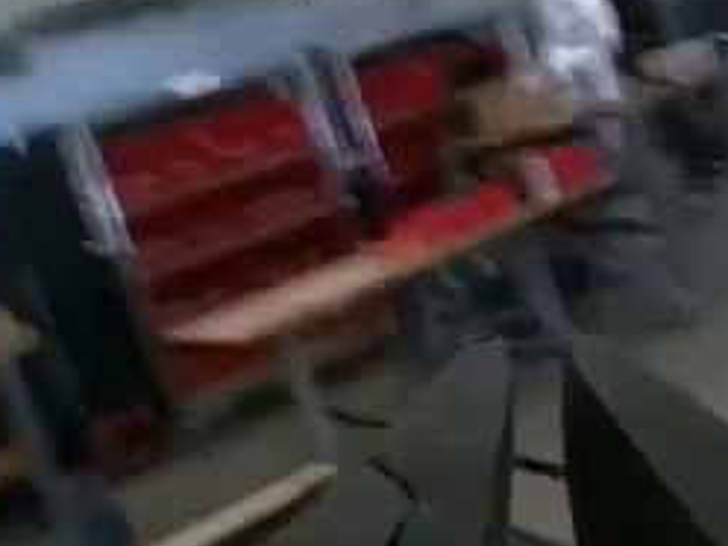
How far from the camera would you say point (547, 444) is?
3.089 metres

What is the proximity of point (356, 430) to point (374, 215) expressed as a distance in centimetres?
106.3

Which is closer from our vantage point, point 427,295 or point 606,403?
point 606,403

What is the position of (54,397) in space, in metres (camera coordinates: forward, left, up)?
(4.148, 1.292, -0.518)

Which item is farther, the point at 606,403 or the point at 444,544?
the point at 606,403

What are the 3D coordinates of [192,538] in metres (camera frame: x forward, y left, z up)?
(0.889, 0.153, -0.238)

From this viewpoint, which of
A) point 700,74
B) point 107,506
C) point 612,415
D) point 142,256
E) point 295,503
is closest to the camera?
point 612,415

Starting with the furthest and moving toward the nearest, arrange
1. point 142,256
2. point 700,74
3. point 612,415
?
point 142,256
point 700,74
point 612,415

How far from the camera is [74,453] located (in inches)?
163.17

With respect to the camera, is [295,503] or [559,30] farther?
[559,30]

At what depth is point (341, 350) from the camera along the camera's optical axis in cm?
440.8

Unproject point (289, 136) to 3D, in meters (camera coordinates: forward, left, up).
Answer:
(4.417, 0.338, 0.636)

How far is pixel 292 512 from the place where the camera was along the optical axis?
85.0 centimetres

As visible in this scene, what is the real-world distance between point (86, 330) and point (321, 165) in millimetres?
1261

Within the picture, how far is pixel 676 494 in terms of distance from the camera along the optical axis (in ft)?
0.225

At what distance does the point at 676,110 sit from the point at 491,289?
1160 mm

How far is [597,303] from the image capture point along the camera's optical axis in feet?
14.264

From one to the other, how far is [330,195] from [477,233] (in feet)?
3.648

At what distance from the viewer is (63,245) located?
4204mm

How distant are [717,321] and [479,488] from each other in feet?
12.487

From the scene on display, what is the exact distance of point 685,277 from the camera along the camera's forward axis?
3878mm

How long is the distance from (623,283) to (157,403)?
2169 mm

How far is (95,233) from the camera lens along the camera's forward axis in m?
4.206
